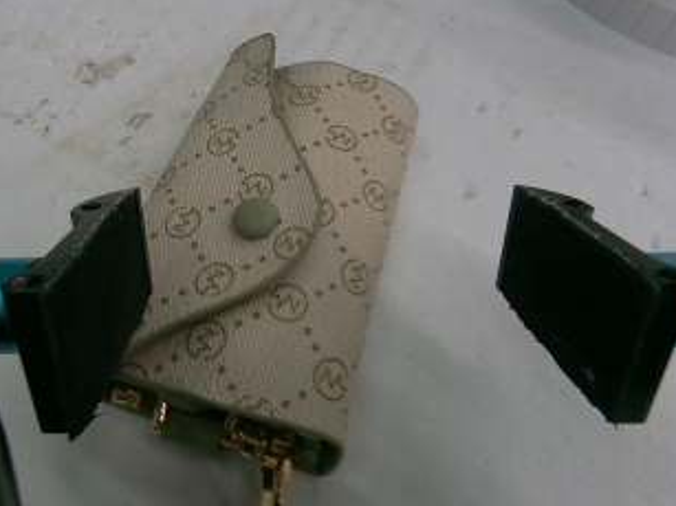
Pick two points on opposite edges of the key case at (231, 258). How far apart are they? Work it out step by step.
True size ~ 5.2 cm
Endpoints: (149, 240), (372, 291)
Size in the image = sqrt((372 - 149)**2 + (291 - 240)**2) = 229 px
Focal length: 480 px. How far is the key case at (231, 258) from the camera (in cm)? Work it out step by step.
Distance = focal length * true size / size in the image = 480 * 5.2 / 229 = 10.9 cm
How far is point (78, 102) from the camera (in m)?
0.164
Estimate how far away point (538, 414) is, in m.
0.114
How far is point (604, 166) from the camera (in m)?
0.153
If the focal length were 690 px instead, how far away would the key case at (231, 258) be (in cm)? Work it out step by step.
Distance = focal length * true size / size in the image = 690 * 5.2 / 229 = 15.7 cm
